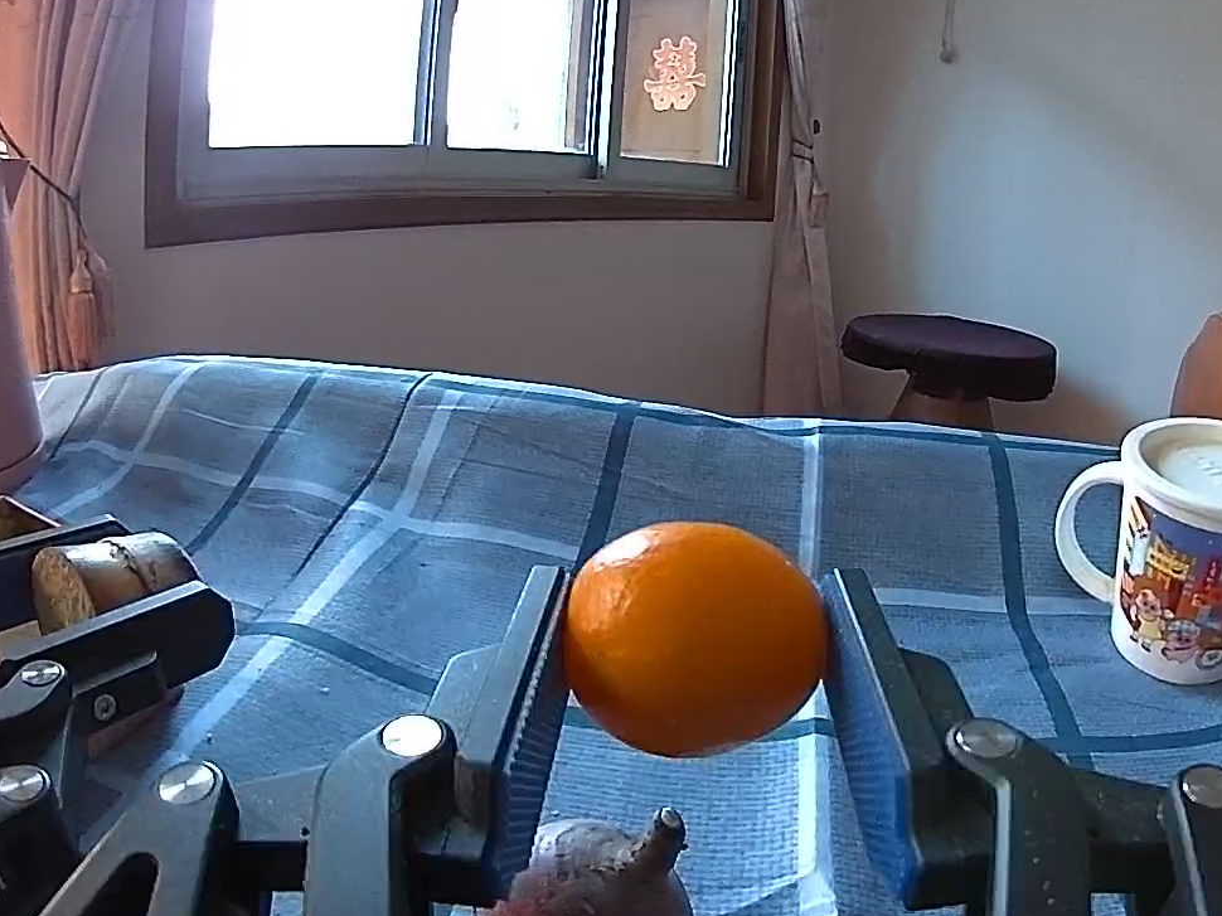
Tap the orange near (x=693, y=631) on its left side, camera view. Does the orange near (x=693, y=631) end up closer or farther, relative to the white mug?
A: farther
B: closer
B: closer
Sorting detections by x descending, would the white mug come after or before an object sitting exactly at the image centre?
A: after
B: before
B: before
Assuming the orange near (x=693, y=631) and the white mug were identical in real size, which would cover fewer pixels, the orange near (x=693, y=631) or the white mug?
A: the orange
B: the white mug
B: the white mug
